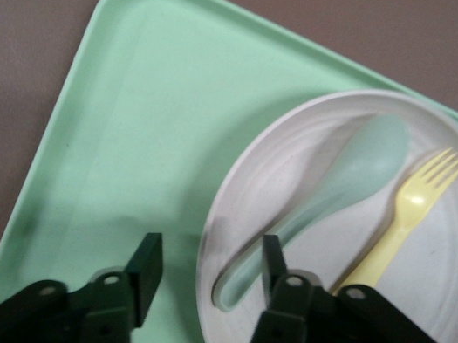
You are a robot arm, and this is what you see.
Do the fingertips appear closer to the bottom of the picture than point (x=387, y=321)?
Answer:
No
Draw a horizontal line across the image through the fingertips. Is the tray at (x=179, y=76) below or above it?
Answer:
Above
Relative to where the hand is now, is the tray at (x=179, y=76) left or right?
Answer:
Left
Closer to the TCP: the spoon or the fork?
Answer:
The spoon
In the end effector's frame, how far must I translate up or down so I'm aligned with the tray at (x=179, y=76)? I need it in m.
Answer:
Up 0.094 meters
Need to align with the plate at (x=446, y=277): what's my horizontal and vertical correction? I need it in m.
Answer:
Right 0.144 meters, down 0.030 meters
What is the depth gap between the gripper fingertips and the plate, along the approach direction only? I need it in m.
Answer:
0.045 meters
